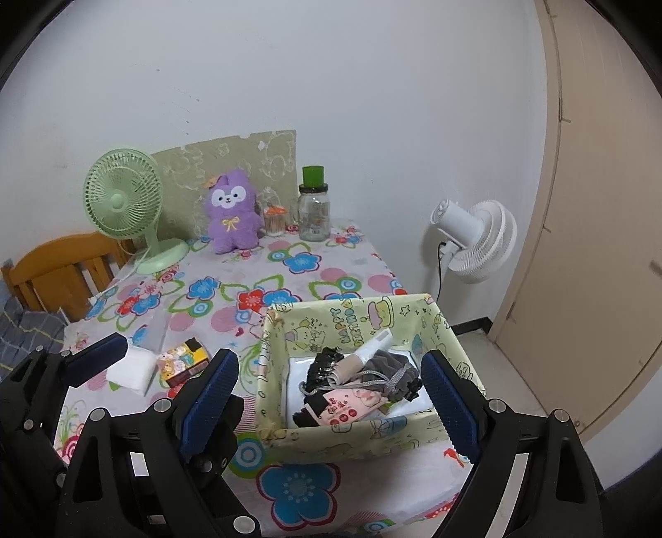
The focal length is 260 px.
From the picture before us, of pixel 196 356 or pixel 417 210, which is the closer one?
pixel 196 356

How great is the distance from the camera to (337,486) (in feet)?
0.645

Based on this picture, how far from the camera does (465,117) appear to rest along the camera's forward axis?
0.640 m

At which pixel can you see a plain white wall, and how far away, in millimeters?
[372,83], 556 millimeters

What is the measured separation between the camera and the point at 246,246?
61.3 centimetres

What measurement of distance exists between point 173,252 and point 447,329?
2.137 ft

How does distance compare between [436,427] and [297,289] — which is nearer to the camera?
[436,427]

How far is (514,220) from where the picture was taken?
24.14 inches

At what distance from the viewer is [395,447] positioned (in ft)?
0.664

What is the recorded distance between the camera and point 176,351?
31.4 centimetres

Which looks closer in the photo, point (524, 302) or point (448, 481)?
point (448, 481)

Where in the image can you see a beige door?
[600,207]

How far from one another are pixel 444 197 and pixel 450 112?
309 mm

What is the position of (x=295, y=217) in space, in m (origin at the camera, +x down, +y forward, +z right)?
(-0.200, 0.745, -0.101)

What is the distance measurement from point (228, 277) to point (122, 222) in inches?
11.42

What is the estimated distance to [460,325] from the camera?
1.264 m

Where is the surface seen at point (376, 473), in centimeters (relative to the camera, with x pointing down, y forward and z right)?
(19.7, 20.7, 4.9)

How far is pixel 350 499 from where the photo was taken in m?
0.184

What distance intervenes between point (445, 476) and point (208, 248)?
27.66 inches
